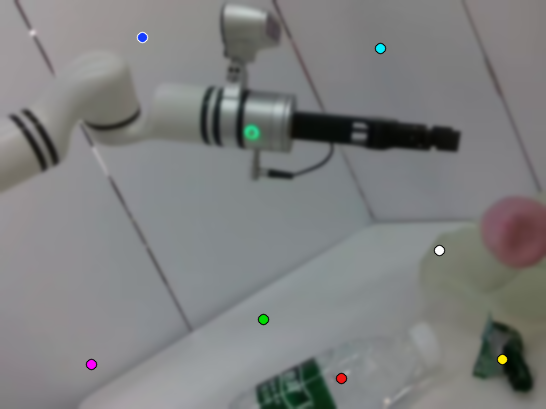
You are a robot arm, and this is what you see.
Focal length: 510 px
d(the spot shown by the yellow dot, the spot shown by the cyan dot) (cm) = 51.4
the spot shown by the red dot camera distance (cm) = 40.1
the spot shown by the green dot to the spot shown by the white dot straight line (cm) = 31.5
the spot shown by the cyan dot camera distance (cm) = 75.7
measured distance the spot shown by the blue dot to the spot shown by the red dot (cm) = 67.1
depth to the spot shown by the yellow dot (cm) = 37.1
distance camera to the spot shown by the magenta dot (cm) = 83.7
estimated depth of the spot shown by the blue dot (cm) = 85.6
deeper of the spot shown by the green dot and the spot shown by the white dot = spot shown by the green dot
